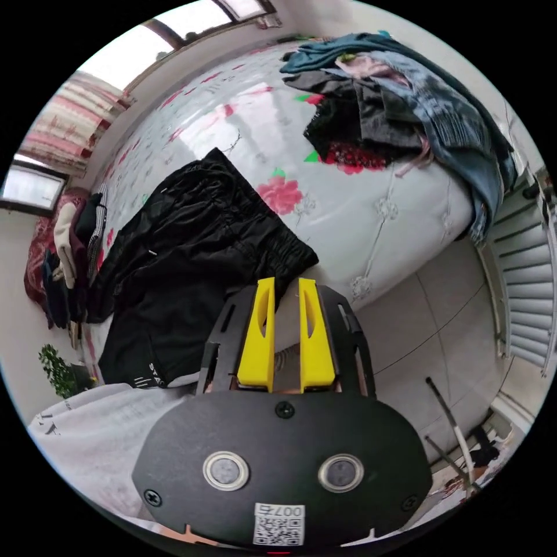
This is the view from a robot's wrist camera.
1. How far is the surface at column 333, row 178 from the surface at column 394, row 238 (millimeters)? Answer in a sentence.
The real-world distance between the surface at column 333, row 178 and the surface at column 394, row 238 is approximately 113mm.
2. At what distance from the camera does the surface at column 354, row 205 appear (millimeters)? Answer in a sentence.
The surface at column 354, row 205 is at a depth of 178mm.
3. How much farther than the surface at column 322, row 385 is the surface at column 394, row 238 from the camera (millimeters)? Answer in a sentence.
Subtracting the depth of the surface at column 322, row 385 from that of the surface at column 394, row 238 gives 106mm.
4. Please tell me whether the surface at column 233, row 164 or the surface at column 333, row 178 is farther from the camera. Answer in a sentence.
Of the surface at column 233, row 164 and the surface at column 333, row 178, the more distant from the viewpoint is the surface at column 233, row 164.
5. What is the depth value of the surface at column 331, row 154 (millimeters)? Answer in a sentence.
Measured from the camera, the surface at column 331, row 154 is 189mm away.
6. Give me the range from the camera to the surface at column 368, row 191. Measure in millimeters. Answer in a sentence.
The photo places the surface at column 368, row 191 at a depth of 173mm.
